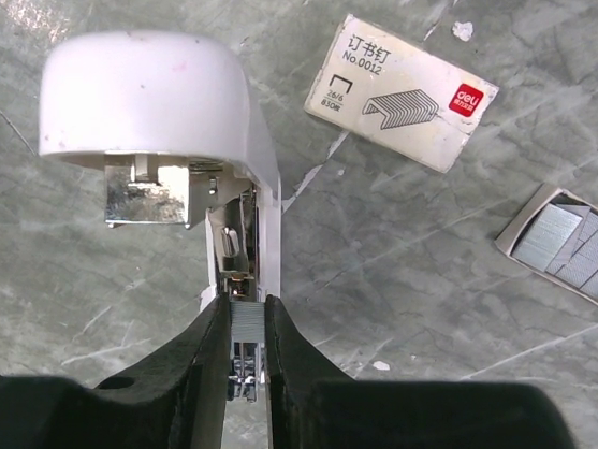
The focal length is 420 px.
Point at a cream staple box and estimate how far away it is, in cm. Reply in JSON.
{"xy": [391, 93], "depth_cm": 13.5}
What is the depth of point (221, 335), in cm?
11.1
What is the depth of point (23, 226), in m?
0.185
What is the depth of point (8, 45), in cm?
15.3
